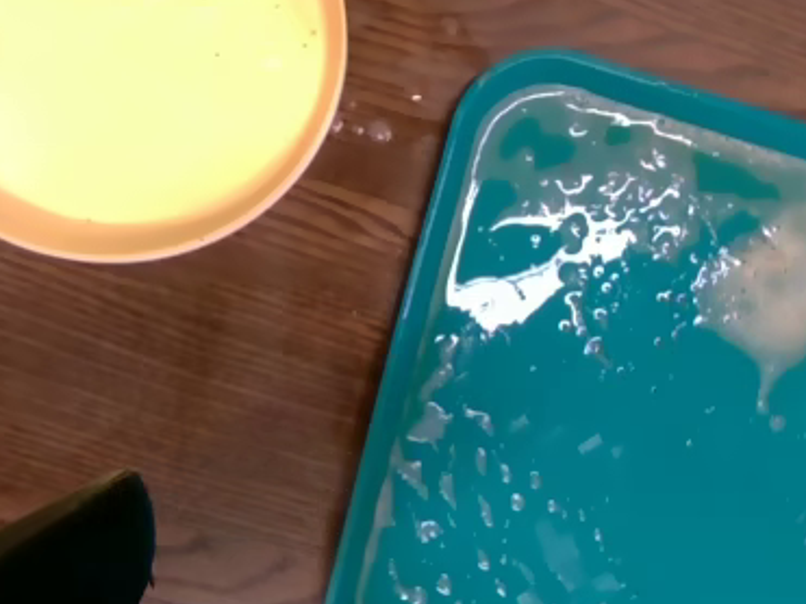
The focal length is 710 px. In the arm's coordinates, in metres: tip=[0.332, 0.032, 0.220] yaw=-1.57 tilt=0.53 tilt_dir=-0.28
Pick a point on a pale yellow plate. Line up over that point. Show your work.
Pale yellow plate: at (94, 53)
Spot straight below the gripper: (411, 362)
Offset right in the image ≈ -0.135 m
Offset up in the image ≈ 0.130 m
Image right, in the arm's axes = (cos(yaw), sin(yaw)) = (cos(-1.57), sin(-1.57)) = (0.001, -1.000)
Image up, in the arm's axes = (-sin(yaw), cos(yaw)) = (1.000, 0.001)
Move = offset right · image right + offset up · image up = -0.135 · (0.001, -1.000) + 0.130 · (1.000, 0.001) = (0.130, 0.135) m
Target = tip + move = (0.332, 0.032) + (0.130, 0.135) = (0.462, 0.167) m
Length of the move = √(0.130² + 0.135²) = 0.187 m
Already lined up (within 0.02 m)? 0.187 ≥ 0.02, so no
